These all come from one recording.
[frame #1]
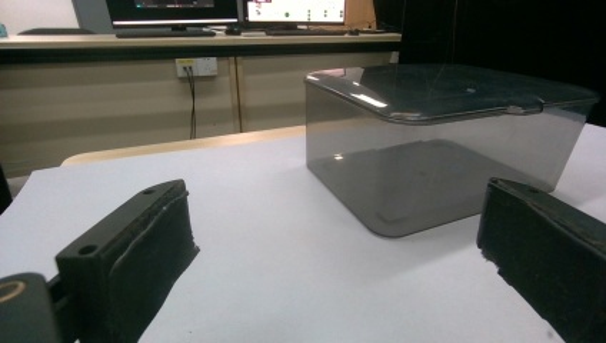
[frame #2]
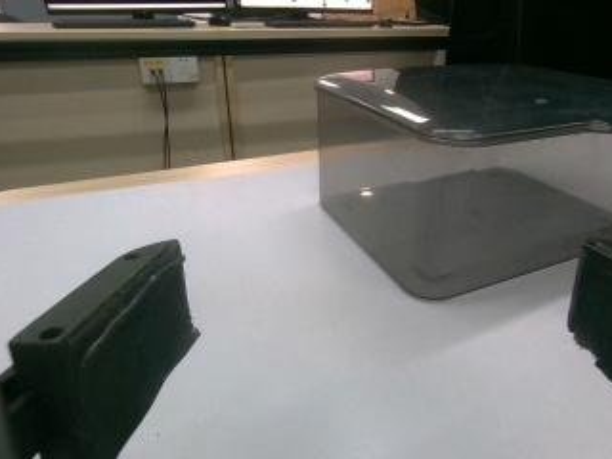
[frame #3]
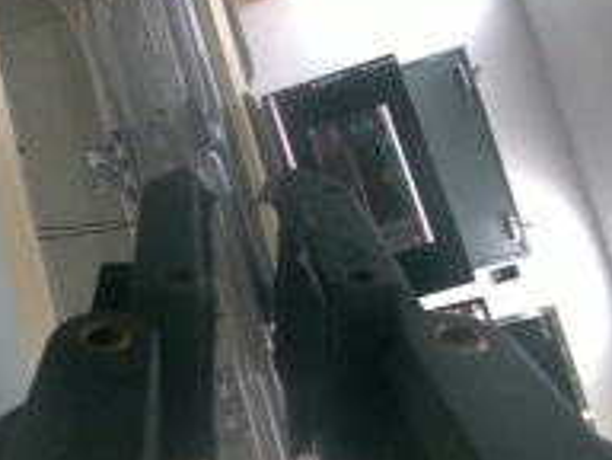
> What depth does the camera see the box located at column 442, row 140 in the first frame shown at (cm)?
22 cm
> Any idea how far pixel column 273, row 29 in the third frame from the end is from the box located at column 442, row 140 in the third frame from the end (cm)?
169 cm
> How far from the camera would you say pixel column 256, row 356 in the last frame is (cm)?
9 cm
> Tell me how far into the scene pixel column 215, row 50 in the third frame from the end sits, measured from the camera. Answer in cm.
129 cm
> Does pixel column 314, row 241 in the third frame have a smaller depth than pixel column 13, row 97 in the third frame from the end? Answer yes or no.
yes
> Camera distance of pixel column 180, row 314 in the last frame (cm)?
8 cm
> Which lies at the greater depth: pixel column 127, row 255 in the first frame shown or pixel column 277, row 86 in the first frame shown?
pixel column 277, row 86 in the first frame shown
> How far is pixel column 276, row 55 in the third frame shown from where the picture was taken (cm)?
423 cm
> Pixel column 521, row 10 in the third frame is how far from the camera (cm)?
431 cm
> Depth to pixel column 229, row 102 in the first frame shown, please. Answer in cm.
148 cm
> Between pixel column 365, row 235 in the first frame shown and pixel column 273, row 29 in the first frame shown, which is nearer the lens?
pixel column 365, row 235 in the first frame shown
